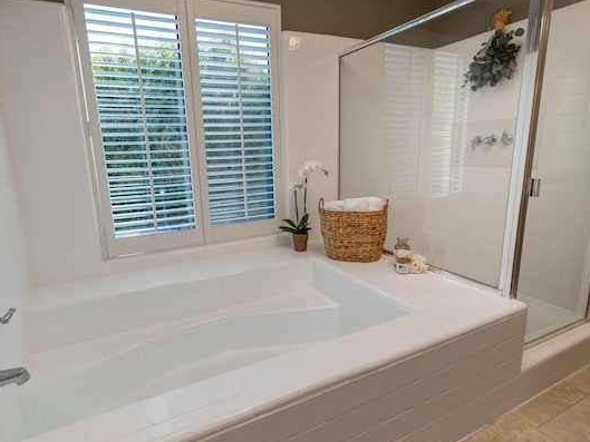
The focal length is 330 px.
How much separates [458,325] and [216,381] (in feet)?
2.84

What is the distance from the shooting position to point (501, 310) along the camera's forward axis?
1357mm

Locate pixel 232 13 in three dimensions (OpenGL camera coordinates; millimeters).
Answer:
(-356, 1162, -1860)

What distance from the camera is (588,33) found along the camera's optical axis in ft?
5.79

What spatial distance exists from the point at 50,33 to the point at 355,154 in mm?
1778

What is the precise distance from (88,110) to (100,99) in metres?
0.08

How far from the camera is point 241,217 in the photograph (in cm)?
211

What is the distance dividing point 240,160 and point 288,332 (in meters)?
1.04

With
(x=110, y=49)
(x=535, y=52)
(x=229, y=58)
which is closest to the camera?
(x=535, y=52)

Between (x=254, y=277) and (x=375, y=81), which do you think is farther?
(x=375, y=81)

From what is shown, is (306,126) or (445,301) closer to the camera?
(445,301)

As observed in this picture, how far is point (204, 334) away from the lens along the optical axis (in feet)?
5.18

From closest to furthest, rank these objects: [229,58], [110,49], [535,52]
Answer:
[535,52]
[110,49]
[229,58]

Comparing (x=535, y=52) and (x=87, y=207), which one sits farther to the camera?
(x=87, y=207)

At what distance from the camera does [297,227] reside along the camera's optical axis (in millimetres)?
2123

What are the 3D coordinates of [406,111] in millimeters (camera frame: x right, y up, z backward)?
(689, 683, -2153)

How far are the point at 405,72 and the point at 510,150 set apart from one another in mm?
791

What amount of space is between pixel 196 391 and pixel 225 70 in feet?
5.48

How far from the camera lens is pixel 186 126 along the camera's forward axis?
1835 mm

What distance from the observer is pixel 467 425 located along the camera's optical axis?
4.39ft

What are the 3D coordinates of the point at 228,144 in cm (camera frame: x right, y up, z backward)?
(-41, 46, -198)

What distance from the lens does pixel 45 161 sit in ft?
4.99

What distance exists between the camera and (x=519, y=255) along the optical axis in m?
1.47
